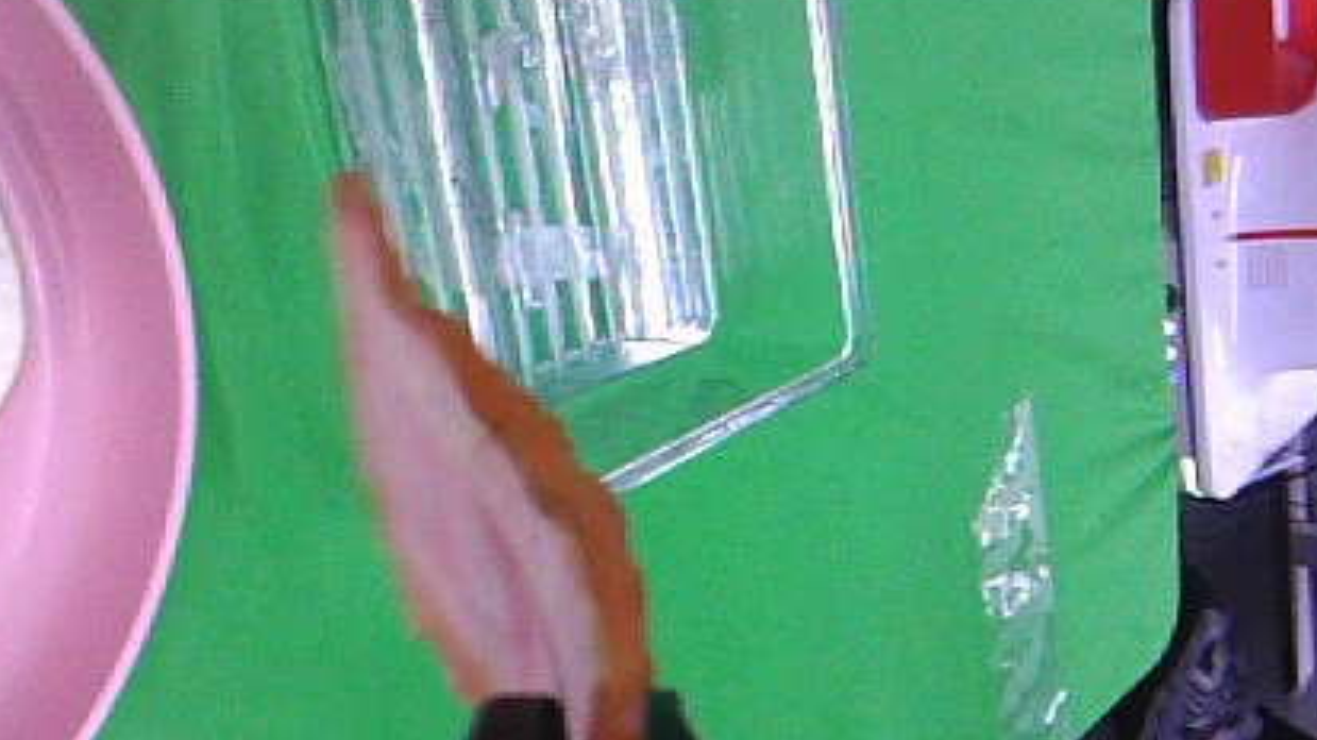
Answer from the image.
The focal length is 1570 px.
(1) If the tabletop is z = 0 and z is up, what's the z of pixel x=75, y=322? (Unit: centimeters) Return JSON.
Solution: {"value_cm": 1.5}
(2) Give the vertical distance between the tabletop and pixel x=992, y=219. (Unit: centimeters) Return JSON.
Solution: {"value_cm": 0.0}
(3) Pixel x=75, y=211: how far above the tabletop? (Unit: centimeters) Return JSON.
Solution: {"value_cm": 1.8}
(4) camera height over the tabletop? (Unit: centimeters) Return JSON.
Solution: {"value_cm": 29.0}
